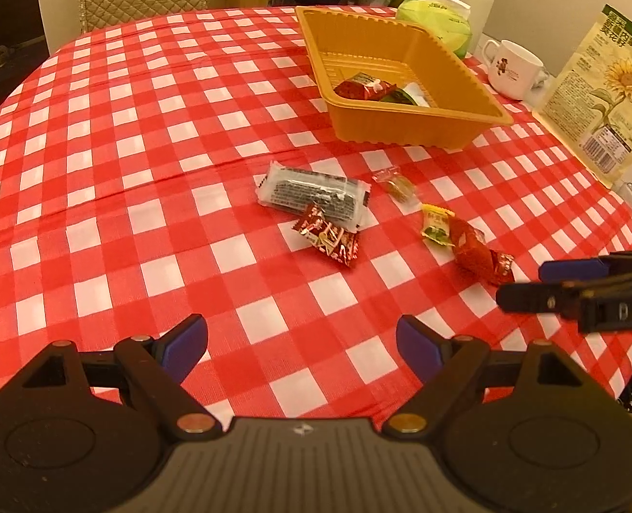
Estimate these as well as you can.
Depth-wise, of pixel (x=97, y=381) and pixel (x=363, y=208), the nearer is pixel (x=97, y=381).
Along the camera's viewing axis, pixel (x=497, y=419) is 5.9cm out.
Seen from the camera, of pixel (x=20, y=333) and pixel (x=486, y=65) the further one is pixel (x=486, y=65).
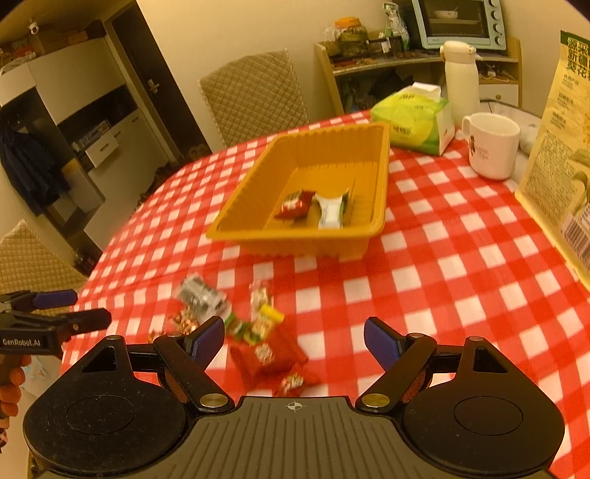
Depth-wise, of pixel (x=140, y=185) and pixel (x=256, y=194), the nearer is pixel (x=256, y=194).
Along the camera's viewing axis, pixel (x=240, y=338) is 29.0cm out.
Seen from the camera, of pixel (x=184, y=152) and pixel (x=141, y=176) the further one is pixel (x=184, y=152).
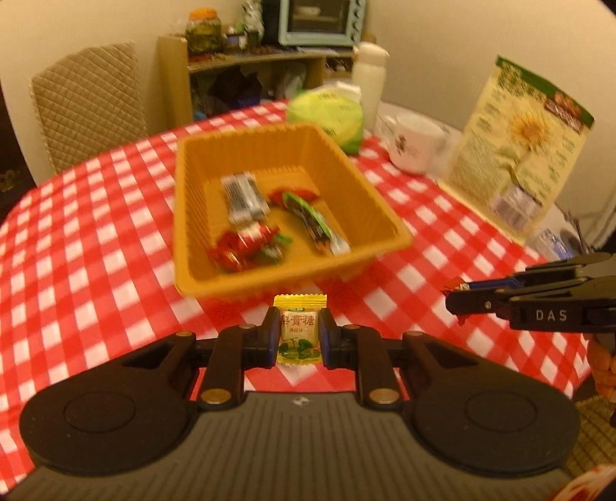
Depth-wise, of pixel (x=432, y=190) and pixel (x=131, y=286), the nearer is pixel (x=131, y=286).
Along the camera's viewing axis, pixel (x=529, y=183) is 33.5cm out.
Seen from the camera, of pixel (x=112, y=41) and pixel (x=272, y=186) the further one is pixel (x=112, y=41).
